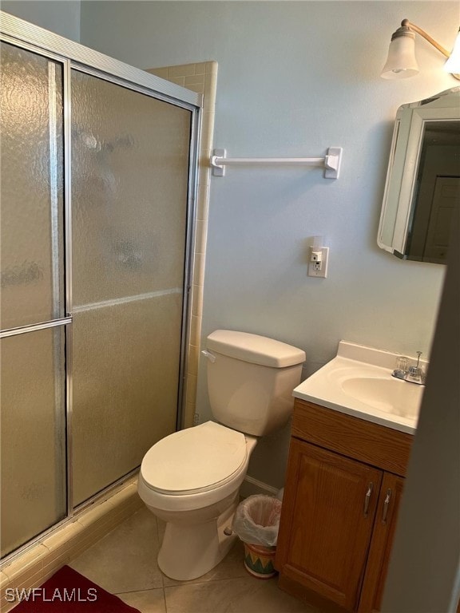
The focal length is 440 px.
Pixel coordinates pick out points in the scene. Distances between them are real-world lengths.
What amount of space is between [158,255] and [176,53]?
0.95 metres

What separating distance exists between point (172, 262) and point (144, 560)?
4.22ft

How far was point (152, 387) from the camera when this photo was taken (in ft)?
7.04

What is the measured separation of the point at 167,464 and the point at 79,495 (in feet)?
1.64

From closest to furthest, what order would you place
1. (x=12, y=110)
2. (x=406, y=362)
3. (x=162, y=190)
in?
(x=12, y=110), (x=406, y=362), (x=162, y=190)

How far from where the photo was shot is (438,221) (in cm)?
158

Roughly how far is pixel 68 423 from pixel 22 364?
343 millimetres

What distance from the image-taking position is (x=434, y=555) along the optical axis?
15.1 inches

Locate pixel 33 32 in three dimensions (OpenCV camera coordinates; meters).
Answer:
(-0.59, -0.82, 1.32)

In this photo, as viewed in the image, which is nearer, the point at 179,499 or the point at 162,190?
the point at 179,499

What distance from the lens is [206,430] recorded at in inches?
74.3

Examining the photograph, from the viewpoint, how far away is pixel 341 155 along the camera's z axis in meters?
1.75

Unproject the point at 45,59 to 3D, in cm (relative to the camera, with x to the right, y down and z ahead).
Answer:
(-58, -78, 139)

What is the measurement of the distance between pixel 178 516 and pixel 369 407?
2.50ft

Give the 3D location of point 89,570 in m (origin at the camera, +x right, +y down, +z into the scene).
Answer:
(-0.55, 1.03, 1.73)

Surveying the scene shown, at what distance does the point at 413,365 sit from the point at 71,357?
130 centimetres

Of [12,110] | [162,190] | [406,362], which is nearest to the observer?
[12,110]

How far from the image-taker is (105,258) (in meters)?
1.77

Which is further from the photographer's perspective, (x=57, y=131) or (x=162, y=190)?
(x=162, y=190)

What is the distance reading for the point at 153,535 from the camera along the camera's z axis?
1.95m

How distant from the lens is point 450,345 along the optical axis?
0.35 meters

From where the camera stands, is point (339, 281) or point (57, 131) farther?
point (339, 281)

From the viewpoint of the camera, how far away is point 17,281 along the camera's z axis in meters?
1.44
